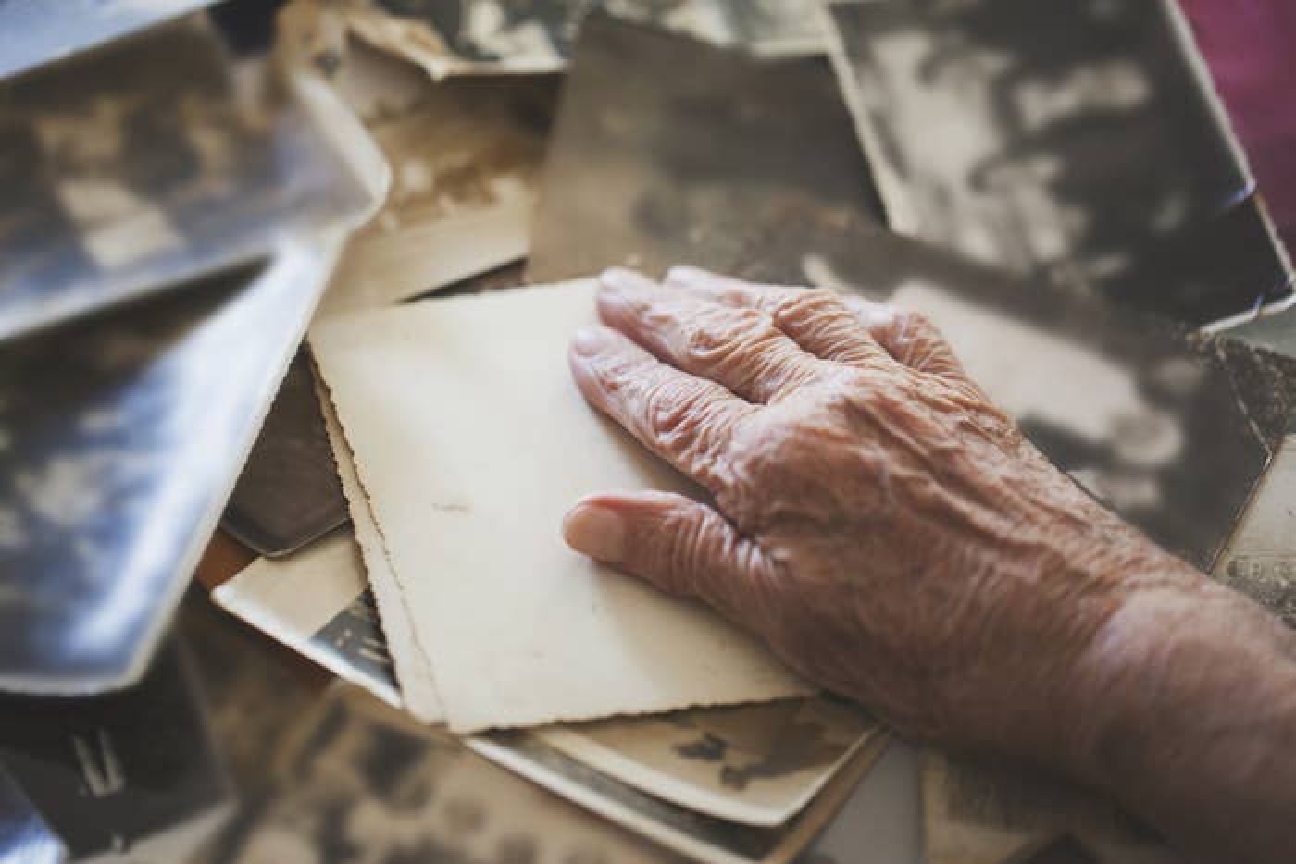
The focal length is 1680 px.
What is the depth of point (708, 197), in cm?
51.6
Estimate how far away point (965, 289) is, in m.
0.486
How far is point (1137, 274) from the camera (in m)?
0.505
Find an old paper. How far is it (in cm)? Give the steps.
Pixel: (500, 515)
Edge pixels: (389, 311), (641, 711)
Size in the image = sqrt((641 - 389)**2 + (711 - 311)**2) = 473 px
True size ~ 12.0 cm
Depth = focal length * true size / size in the image = 1680 * 12.0 / 473 = 42.6 cm
